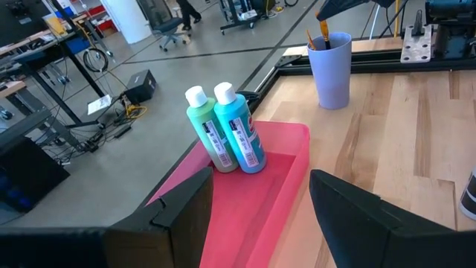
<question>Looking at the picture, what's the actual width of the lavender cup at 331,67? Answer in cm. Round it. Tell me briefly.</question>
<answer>The lavender cup at 331,67 measures 7 centimetres across.</answer>
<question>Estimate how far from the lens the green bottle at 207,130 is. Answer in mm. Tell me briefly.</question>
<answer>Relative to the camera, the green bottle at 207,130 sits at a depth of 379 millimetres.</answer>
